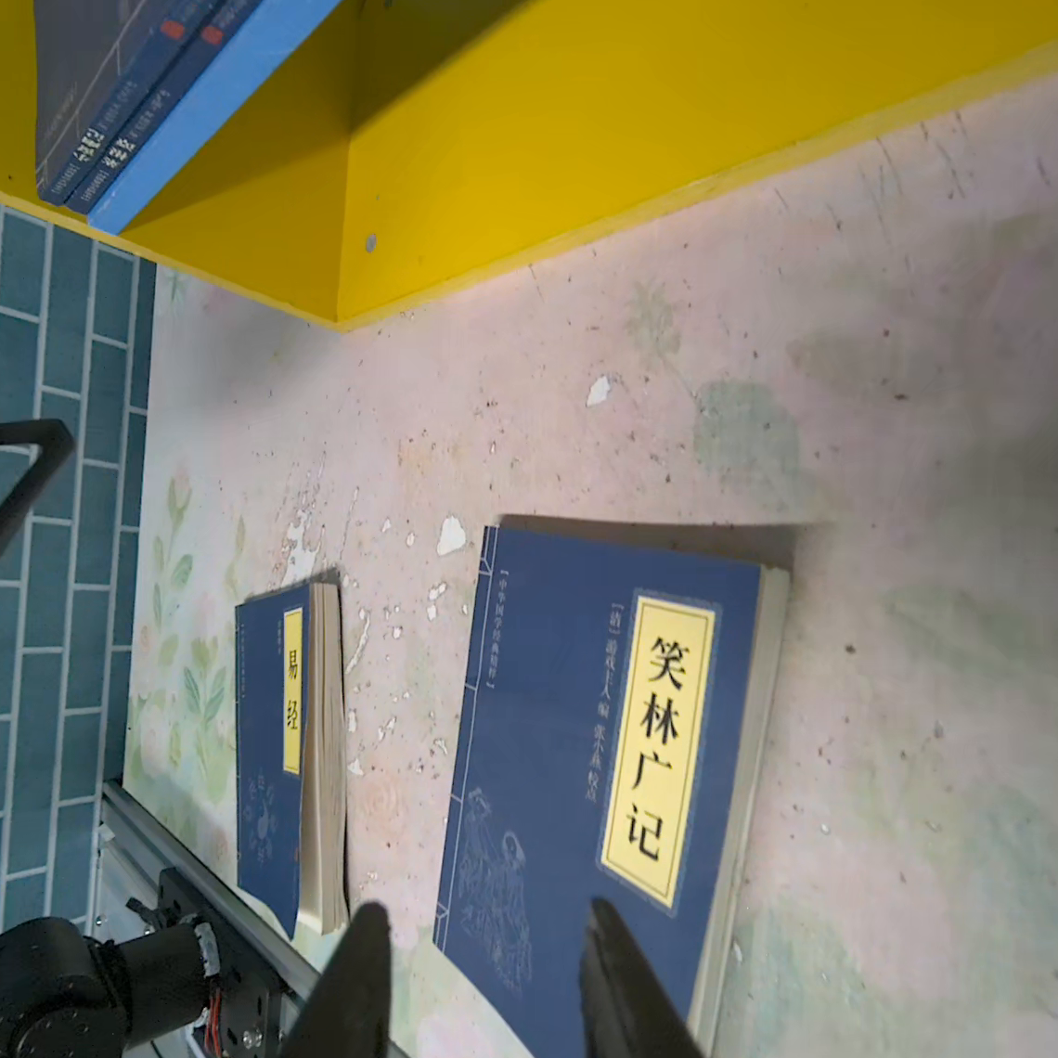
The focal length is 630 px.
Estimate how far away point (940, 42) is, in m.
0.17
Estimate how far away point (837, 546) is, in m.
0.19
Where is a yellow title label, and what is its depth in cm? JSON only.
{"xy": [673, 627], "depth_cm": 21.3}
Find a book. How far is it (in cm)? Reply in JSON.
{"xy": [623, 658], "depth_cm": 23.0}
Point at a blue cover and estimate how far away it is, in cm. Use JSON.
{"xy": [270, 790], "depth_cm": 40.5}
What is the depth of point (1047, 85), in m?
0.16
